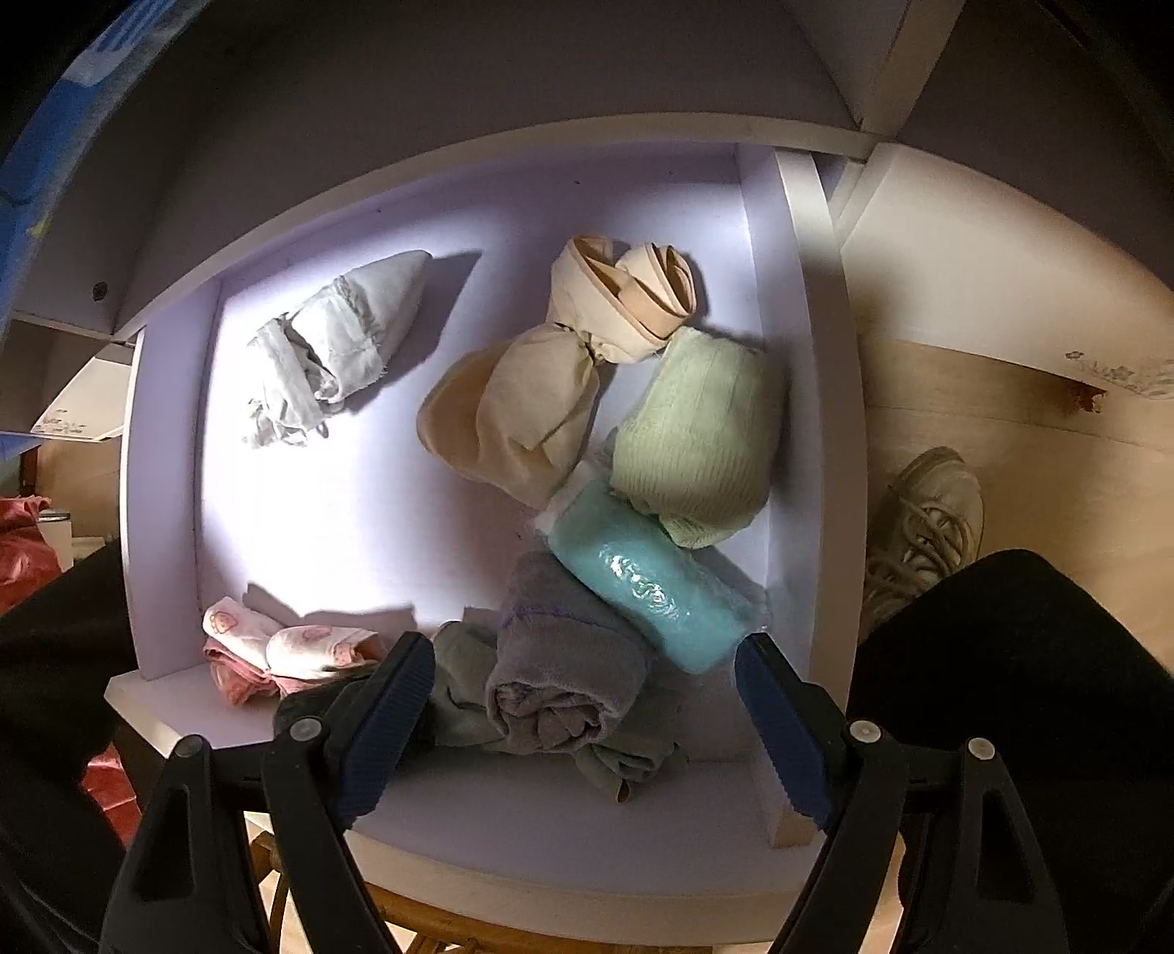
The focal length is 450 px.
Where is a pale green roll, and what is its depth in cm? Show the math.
Position in the image: (698, 426)
Edge pixels: (629, 416), (772, 464)
Span in pixels = sqrt((772 - 629)^2 + (464 - 416)^2) = 151 px
Actual span ≈ 6.8 cm
Distance = focal length * actual span / span in pixels = 450 * 6.8 / 151 = 20.3 cm
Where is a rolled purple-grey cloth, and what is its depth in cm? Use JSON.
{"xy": [566, 661], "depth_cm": 17.9}
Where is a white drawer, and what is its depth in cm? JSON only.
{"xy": [822, 441], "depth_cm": 14.7}
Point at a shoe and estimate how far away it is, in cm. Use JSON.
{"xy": [925, 522], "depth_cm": 30.9}
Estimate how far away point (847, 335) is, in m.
0.14
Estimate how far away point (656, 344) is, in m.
0.20
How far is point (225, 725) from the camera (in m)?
0.21
